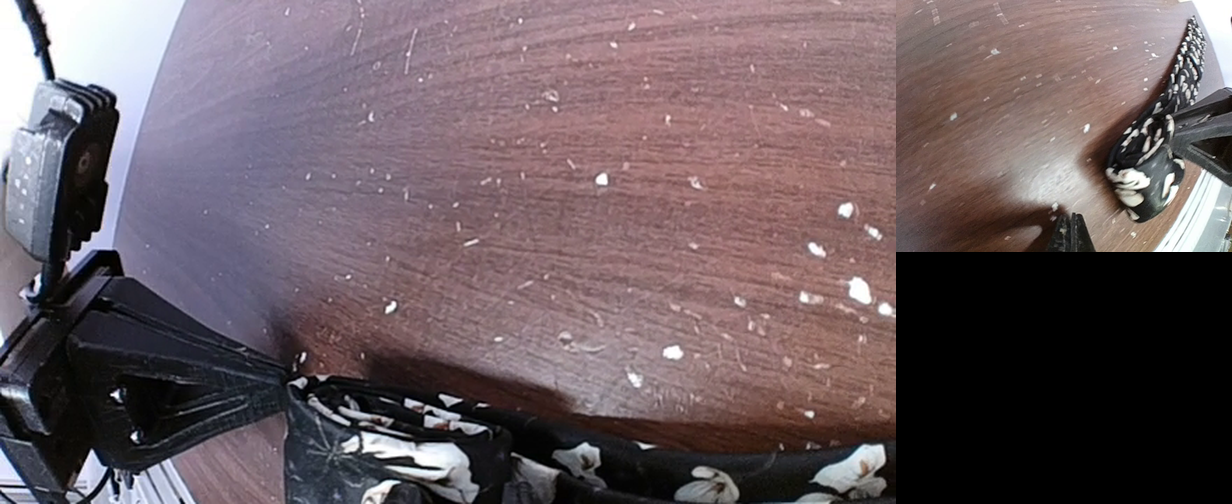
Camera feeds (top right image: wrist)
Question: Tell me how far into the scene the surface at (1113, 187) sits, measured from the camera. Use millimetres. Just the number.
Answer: 112

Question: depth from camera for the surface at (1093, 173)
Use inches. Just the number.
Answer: 4.3

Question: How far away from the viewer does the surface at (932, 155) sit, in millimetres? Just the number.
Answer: 64

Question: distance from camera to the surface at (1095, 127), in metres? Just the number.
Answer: 0.111

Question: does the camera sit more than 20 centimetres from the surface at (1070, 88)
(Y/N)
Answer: N

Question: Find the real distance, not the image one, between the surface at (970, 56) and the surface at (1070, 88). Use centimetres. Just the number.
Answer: 6.0

